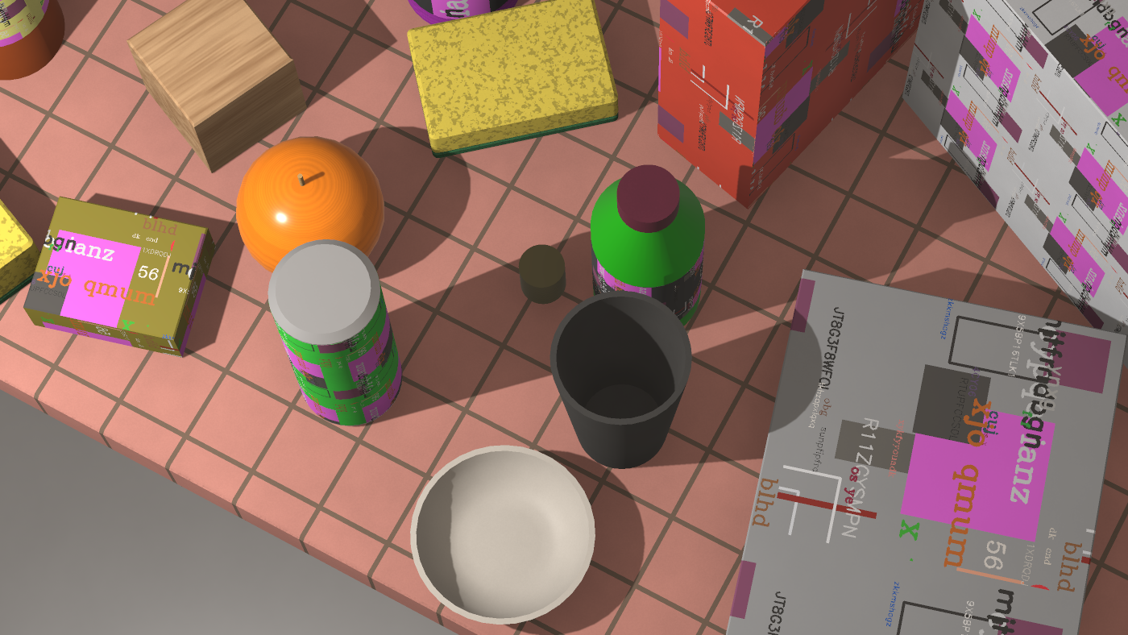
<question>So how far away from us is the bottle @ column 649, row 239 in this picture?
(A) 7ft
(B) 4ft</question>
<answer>(B) 4ft</answer>
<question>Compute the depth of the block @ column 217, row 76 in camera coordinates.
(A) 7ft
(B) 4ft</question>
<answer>(B) 4ft</answer>
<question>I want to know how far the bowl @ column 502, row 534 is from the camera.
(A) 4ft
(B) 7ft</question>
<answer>(A) 4ft</answer>
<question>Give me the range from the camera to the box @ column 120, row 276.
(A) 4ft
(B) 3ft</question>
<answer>(A) 4ft</answer>
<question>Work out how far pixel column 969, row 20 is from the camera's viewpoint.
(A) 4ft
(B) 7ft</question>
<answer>(A) 4ft</answer>
